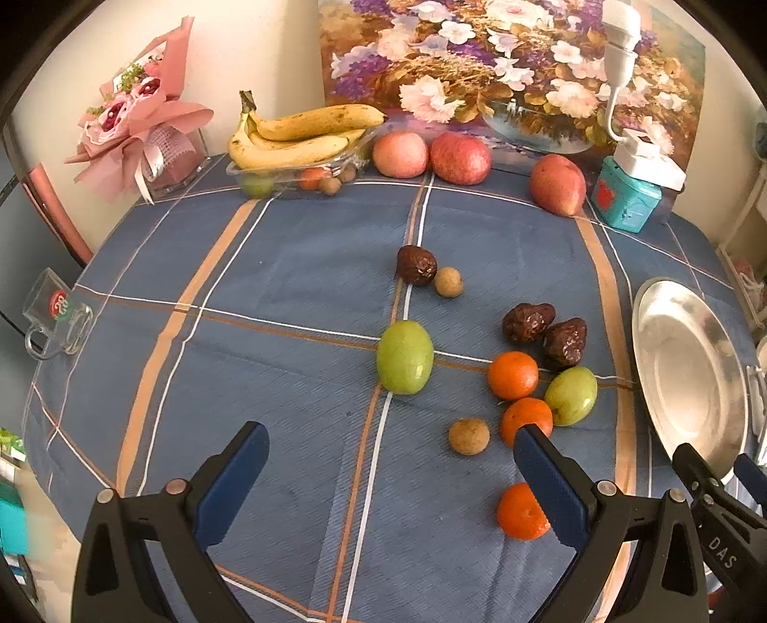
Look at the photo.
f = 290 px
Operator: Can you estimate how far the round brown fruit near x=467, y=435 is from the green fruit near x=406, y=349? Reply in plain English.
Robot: About 6.8 centimetres, straight-line.
